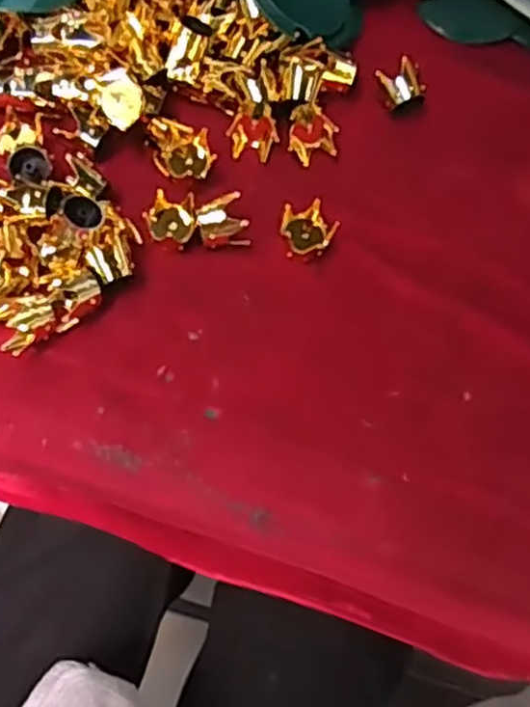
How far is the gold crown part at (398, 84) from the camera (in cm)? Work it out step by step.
Opposite edges: (402, 56), (420, 104)
Real span ≈ 3.0 cm
Apparent span = sqrt((420 - 402)^2 + (104 - 56)^2) = 51 px
Focal length ≈ 740 px
Distance = focal length * real span / apparent span = 740 * 3.0 / 51 = 43.5 cm
